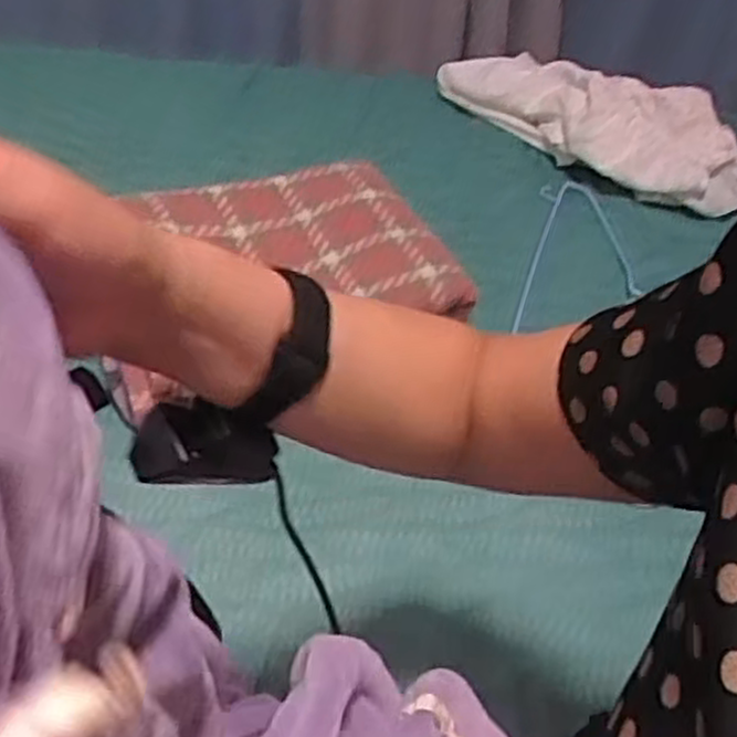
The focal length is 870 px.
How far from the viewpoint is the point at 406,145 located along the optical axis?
121.5 cm

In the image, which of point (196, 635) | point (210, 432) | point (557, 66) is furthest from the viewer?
point (557, 66)

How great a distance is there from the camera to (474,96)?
1.274 metres

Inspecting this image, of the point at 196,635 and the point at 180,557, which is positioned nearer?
the point at 196,635

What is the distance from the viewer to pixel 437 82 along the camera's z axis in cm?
134.9

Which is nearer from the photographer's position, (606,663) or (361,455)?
(361,455)

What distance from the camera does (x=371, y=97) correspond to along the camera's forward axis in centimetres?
132.9

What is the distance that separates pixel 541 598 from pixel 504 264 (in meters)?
0.442

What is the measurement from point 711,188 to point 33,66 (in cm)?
99.7

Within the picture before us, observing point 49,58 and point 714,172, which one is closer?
point 714,172

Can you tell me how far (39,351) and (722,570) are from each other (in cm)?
20.8

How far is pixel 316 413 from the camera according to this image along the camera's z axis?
416 mm

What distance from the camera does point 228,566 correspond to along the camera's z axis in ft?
2.285

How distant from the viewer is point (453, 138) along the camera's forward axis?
1.247 metres

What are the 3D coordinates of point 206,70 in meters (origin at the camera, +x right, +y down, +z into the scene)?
(-0.250, -0.460, 1.338)

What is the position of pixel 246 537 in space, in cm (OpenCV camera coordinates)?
(-9.9, 13.8, 71.6)

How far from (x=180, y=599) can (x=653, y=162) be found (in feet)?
3.077

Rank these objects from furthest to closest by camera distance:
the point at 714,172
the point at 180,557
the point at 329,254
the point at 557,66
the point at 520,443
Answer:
1. the point at 557,66
2. the point at 714,172
3. the point at 329,254
4. the point at 180,557
5. the point at 520,443

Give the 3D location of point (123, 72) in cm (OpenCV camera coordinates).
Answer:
(-37.3, -45.1, 132.4)

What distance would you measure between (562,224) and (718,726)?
2.975 ft

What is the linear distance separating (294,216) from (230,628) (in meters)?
0.415

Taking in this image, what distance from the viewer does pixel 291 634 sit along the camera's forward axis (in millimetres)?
652

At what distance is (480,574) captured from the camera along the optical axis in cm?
70.3
